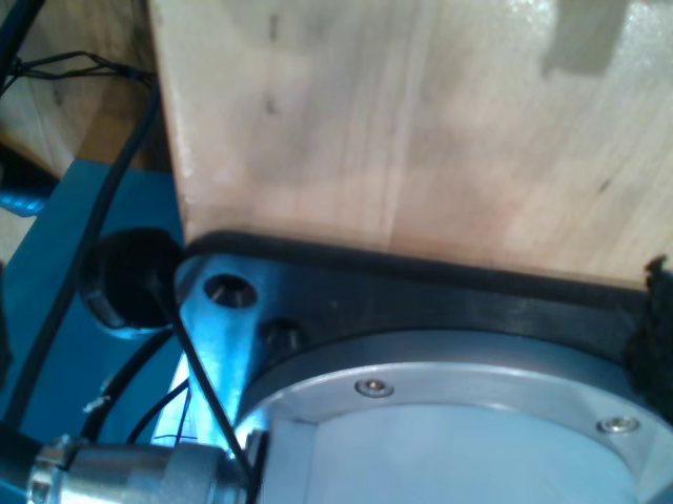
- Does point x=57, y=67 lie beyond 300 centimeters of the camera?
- No
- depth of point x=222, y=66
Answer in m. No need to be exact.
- 0.11 meters
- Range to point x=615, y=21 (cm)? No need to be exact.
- 9 centimeters
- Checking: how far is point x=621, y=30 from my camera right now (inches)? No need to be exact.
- 4 inches
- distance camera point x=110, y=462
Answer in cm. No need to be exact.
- 15 centimeters
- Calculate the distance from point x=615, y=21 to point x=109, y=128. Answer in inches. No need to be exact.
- 52 inches
